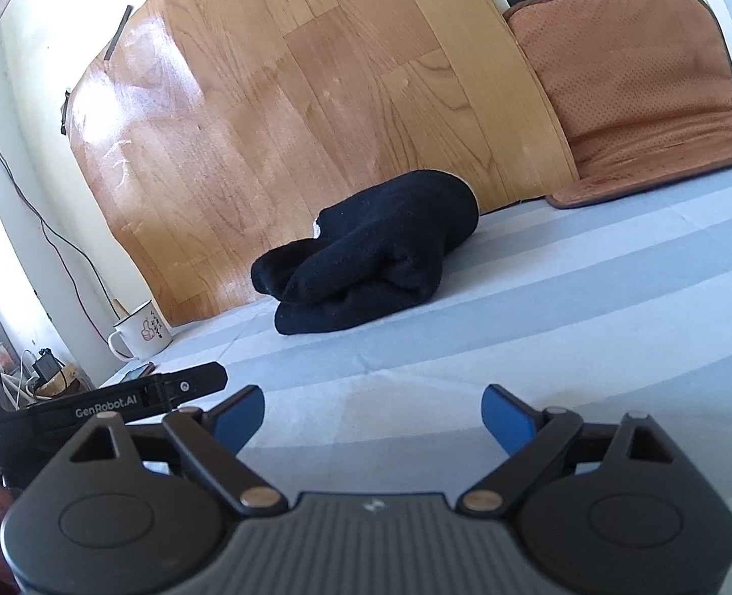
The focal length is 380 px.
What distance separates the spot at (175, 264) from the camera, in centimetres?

~54.5 centimetres

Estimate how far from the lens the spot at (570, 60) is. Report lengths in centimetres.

~27.5 centimetres

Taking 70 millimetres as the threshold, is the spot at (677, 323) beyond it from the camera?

Yes

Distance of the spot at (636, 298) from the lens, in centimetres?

~16.2 centimetres

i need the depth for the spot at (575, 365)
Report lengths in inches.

~5.9 inches

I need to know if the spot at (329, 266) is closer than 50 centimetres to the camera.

Yes

